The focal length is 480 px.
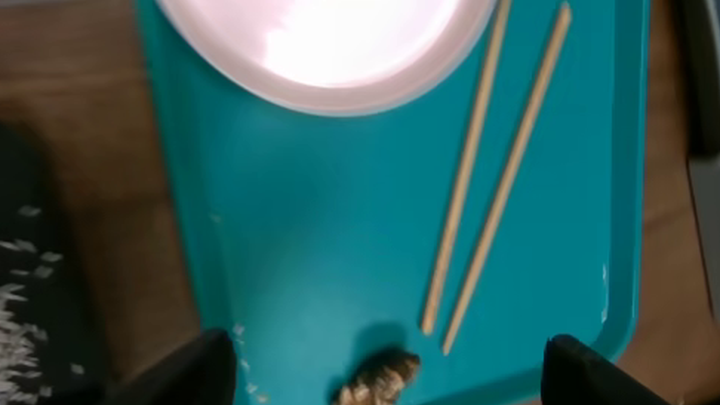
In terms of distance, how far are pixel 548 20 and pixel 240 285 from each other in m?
0.253

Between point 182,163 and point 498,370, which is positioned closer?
point 182,163

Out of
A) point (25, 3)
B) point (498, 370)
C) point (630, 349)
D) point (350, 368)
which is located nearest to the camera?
point (25, 3)

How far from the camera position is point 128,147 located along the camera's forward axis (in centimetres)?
25.9

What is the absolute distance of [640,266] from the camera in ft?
1.214

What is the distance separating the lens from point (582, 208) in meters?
0.340

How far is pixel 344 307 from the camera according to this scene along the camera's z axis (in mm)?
310

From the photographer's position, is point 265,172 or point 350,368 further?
point 350,368

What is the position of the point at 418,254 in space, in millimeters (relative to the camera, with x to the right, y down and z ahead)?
(39, 33, 314)

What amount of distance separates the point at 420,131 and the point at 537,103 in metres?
0.083

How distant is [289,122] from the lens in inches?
10.76

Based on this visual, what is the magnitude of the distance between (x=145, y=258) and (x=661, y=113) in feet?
1.186

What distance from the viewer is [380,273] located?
1.019 feet

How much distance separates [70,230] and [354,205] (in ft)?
0.501

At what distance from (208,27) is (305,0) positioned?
5.3 cm

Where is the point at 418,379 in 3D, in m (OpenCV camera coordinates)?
(0.041, 0.122, 0.338)

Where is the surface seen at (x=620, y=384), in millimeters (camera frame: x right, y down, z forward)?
(38, 27, 69)

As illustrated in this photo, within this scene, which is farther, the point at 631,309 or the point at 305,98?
the point at 631,309

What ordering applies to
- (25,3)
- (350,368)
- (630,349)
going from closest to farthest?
(25,3)
(350,368)
(630,349)

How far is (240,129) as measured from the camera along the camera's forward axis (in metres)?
0.268

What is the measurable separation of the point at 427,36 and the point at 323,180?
0.341ft

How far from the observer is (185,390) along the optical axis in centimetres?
7.7

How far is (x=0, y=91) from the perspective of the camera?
238 millimetres
